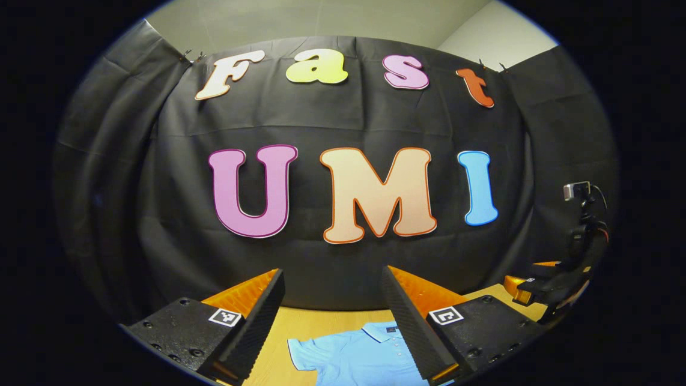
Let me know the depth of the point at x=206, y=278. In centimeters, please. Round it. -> The point at x=206, y=278 sits about 50cm away.
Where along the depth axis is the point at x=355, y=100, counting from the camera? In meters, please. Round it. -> The depth is 0.60m.
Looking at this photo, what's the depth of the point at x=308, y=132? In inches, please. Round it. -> Close to 22in.
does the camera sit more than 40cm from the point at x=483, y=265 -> yes
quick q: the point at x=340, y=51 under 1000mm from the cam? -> yes
